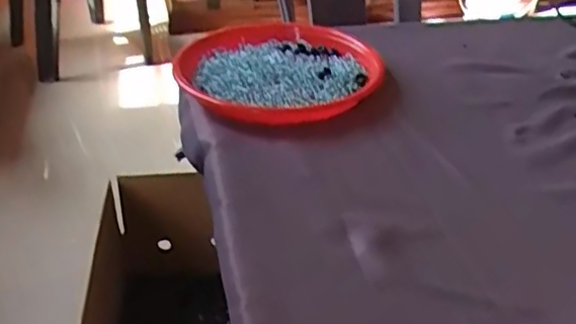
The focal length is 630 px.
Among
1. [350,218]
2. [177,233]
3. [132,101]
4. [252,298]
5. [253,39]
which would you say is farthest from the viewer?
[132,101]

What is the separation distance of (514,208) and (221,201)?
0.277 metres

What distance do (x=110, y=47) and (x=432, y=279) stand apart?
208.8 cm

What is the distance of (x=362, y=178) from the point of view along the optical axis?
2.017ft

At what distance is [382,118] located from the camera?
0.707 metres

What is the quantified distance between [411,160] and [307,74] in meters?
0.209

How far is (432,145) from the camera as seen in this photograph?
0.672m

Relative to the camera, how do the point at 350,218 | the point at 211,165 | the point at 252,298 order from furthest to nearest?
the point at 211,165 → the point at 350,218 → the point at 252,298

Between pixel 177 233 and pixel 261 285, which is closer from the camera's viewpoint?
pixel 261 285

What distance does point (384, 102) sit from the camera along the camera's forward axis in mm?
721

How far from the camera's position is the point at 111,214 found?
3.520ft

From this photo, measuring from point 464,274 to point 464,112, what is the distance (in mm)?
251

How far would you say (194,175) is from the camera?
1.063m

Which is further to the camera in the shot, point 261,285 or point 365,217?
point 365,217

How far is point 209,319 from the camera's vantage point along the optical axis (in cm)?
109.4

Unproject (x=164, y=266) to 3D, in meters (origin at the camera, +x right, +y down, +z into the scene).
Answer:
(-0.220, 0.187, 1.128)

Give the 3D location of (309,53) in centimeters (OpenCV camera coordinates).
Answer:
(2.8, -14.5, 84.3)

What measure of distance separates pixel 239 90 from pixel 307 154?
17.5 cm

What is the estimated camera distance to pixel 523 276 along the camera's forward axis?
51.4 cm

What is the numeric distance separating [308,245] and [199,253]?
0.633 metres

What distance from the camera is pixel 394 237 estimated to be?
0.545 m

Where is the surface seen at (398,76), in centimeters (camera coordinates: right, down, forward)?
(13.2, -10.2, 75.4)

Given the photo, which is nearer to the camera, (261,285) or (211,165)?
(261,285)
